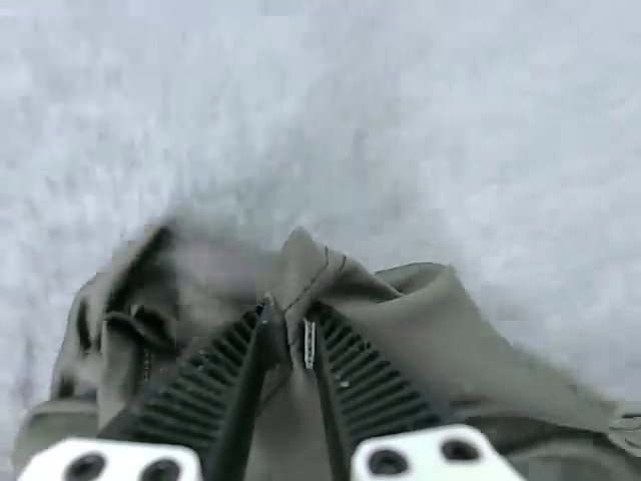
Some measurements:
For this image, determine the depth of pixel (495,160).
About 11.6 in
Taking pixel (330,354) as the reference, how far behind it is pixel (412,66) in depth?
About 7.4 in
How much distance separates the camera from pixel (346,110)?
About 10.8 in
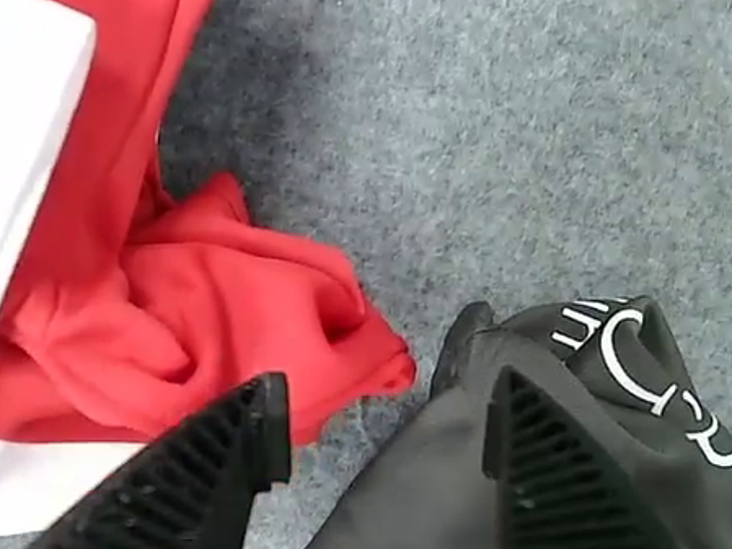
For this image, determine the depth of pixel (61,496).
About 6.8 in
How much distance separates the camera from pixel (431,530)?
About 8.3 in
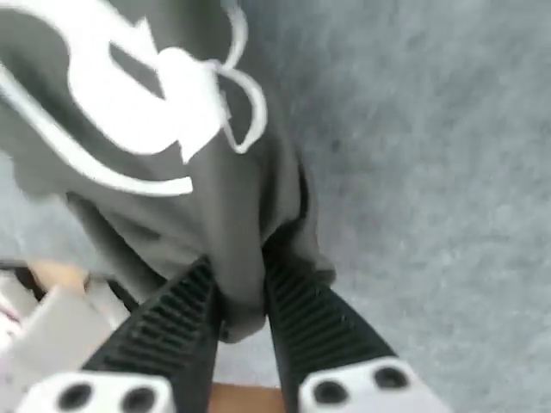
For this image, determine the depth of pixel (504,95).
About 7.2 in
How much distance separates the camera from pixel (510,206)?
About 8.2 in
